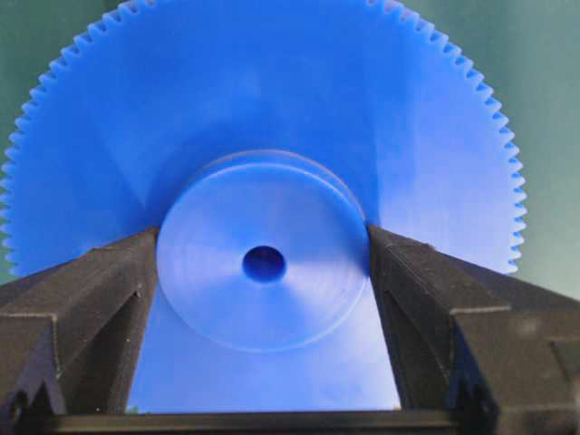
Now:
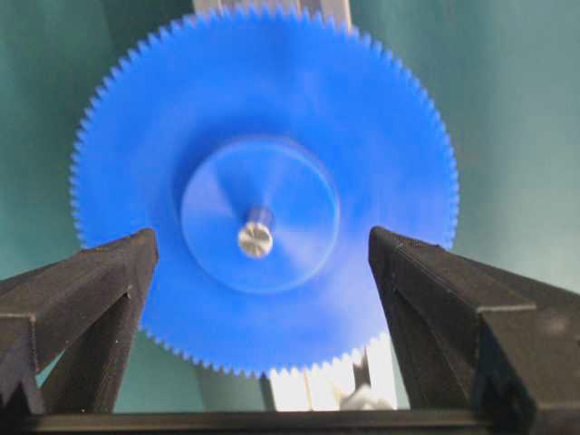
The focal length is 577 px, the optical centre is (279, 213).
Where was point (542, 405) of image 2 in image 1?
on the gripper
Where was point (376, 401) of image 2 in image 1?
hidden
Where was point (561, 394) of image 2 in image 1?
on the gripper
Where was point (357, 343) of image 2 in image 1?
hidden
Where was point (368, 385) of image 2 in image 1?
hidden
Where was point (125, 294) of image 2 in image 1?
on the gripper
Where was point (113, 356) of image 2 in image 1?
on the gripper
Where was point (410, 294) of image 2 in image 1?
on the gripper
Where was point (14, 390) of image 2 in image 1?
on the gripper
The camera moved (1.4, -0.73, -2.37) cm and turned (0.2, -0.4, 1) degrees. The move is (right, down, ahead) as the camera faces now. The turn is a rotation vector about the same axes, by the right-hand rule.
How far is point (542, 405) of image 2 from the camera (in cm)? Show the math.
Match in image 1: it moves with the camera, so can't triangulate
Depth by eye ≈ 7.8 cm
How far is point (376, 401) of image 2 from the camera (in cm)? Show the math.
Match in image 1: hidden, so can't triangulate
Depth by eye ≈ 28.1 cm
